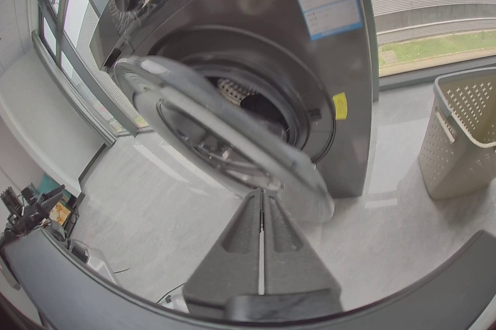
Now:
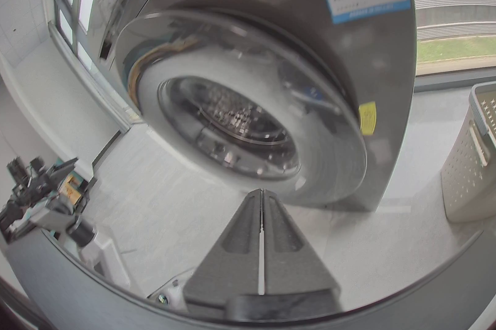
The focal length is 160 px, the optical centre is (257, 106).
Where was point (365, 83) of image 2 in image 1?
[335, 79]
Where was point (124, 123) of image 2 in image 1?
[109, 136]
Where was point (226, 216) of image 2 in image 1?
[223, 217]
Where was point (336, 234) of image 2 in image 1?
[329, 220]
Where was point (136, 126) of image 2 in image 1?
[122, 138]
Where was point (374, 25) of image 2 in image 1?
[338, 40]
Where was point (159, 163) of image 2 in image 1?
[149, 173]
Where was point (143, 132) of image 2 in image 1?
[129, 145]
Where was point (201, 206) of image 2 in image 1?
[198, 210]
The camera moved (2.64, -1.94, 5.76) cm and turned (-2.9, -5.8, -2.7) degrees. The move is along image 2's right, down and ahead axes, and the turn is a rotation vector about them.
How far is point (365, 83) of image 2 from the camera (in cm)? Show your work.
Match in image 1: (335, 79)
Lens distortion: too large to triangulate
Estimated depth ≈ 13.7 cm
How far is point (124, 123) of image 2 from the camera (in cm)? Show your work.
Match in image 1: (109, 136)
Lens distortion: too large to triangulate
Estimated depth ≈ 257.7 cm
